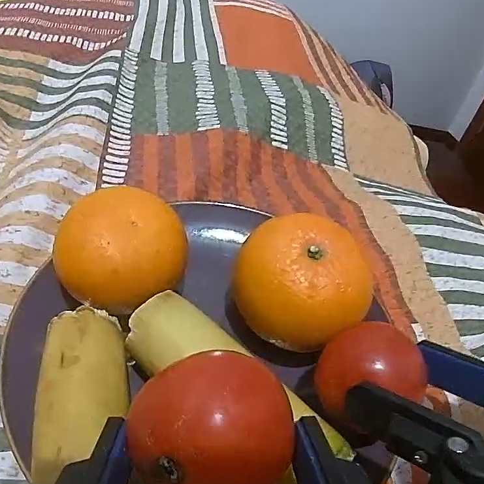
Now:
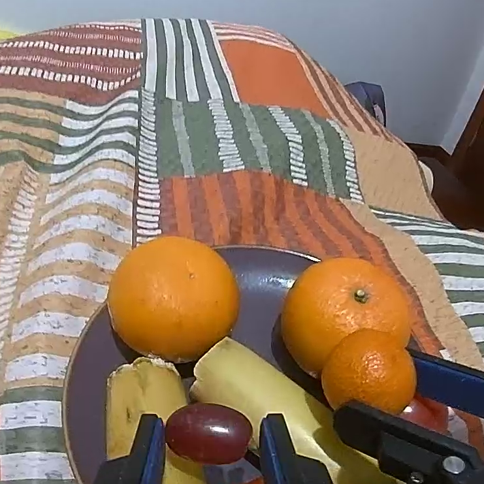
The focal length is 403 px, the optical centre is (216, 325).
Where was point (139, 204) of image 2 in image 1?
[107, 160]
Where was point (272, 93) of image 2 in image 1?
[263, 58]
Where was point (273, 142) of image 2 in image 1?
[254, 103]
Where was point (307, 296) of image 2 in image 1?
[257, 250]
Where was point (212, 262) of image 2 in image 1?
[160, 212]
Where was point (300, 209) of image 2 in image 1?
[276, 171]
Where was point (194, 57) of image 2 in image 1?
[186, 20]
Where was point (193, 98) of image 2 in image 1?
[178, 59]
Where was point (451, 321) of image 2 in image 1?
[427, 295]
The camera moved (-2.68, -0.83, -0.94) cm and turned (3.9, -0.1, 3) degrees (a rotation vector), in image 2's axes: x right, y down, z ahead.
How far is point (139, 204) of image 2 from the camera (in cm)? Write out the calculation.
Match in image 1: (107, 160)
Lens distortion: too large to triangulate
Depth by eye ≈ 27.6 cm
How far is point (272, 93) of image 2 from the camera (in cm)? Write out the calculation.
Match in image 1: (263, 58)
Lens distortion: too large to triangulate
Depth by eye ≈ 39.8 cm
